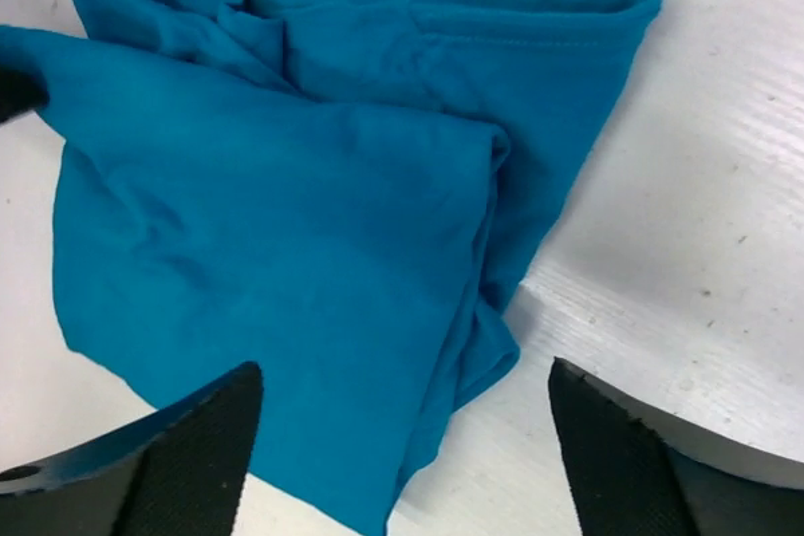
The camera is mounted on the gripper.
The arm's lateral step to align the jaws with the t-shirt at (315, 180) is 3.2 centimetres to the left.
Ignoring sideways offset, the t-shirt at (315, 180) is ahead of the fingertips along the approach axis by 6.6 centimetres.
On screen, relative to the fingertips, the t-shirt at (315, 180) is higher.
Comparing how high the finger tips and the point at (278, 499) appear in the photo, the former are higher.
